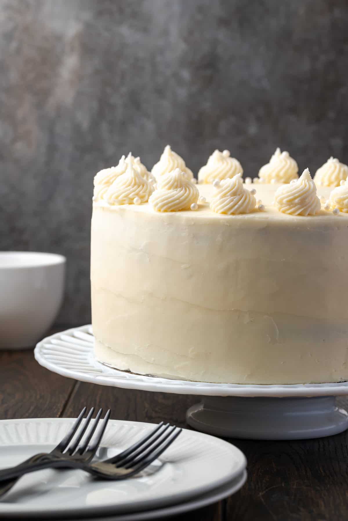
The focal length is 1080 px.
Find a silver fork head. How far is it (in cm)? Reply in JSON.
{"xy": [137, 459], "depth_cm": 54.9}
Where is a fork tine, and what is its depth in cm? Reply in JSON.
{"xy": [142, 448], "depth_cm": 55.9}
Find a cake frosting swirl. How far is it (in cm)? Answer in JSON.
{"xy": [174, 192], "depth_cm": 70.7}
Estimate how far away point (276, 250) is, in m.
0.68
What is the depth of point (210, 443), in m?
0.57
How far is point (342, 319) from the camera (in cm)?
70.0
